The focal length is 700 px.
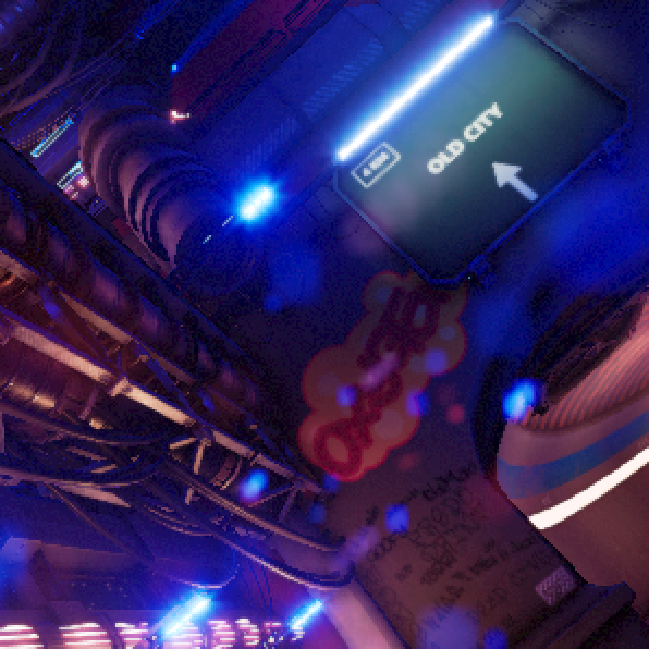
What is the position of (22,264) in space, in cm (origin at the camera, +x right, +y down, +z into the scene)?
(-434, -74, 1075)

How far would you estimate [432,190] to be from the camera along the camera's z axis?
860 inches

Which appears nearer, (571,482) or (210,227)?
(210,227)

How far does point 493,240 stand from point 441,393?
15.2 ft

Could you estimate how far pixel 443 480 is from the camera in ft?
62.0

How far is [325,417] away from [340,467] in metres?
1.62

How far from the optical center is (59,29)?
4395 cm

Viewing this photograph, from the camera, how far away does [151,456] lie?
1150 cm

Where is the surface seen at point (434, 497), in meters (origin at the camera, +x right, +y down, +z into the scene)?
(3.11, 4.91, 18.77)

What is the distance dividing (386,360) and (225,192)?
671 cm

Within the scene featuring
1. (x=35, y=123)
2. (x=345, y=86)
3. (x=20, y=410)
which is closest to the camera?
(x=20, y=410)

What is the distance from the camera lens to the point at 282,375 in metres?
21.7

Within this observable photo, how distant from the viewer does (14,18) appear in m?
40.7

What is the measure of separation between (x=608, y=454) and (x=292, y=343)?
30.6 m

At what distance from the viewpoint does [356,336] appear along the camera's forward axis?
2143 centimetres

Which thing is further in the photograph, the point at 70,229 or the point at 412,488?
the point at 412,488

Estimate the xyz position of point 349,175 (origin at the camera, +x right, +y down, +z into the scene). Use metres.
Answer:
(0.88, -4.40, 22.95)

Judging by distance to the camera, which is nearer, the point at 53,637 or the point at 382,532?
the point at 53,637

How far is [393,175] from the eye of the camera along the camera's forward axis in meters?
22.5

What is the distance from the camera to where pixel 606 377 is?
127 ft

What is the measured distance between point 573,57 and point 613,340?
37.8ft

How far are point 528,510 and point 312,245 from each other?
57.1 feet

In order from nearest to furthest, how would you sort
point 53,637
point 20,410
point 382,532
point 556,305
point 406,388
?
point 20,410
point 53,637
point 382,532
point 406,388
point 556,305
